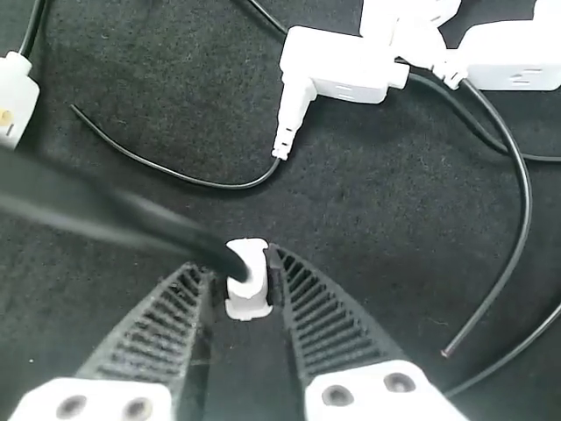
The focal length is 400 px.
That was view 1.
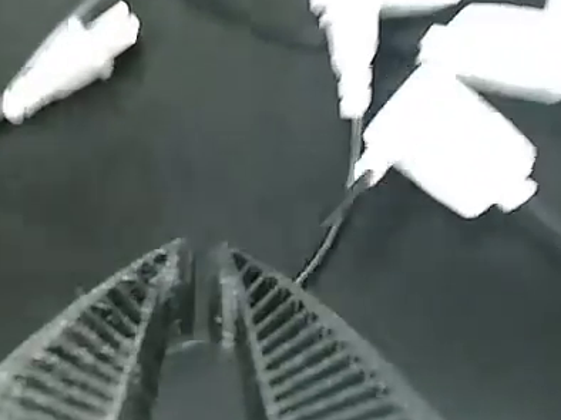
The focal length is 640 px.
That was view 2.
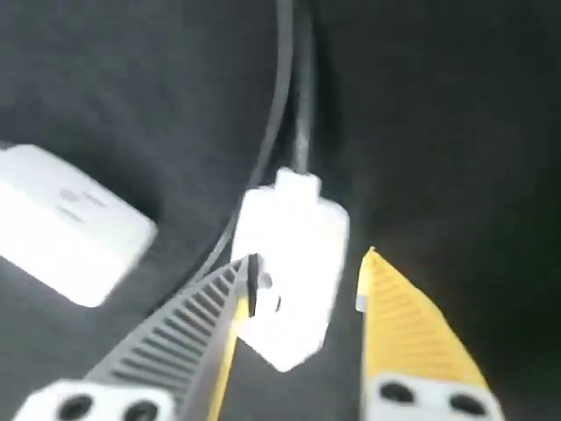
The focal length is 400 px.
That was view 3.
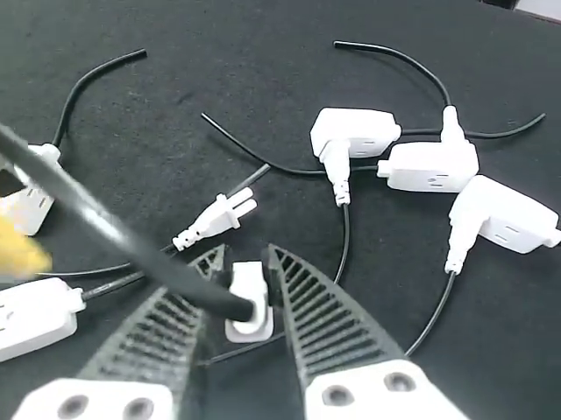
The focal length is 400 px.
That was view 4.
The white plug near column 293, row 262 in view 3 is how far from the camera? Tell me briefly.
4.3 inches or so.

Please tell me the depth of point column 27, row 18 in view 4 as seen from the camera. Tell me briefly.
It's 13.3 inches away.

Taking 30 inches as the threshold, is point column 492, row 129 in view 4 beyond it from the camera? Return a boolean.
false

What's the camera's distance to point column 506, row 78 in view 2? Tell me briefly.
I'd say 9.3 inches.

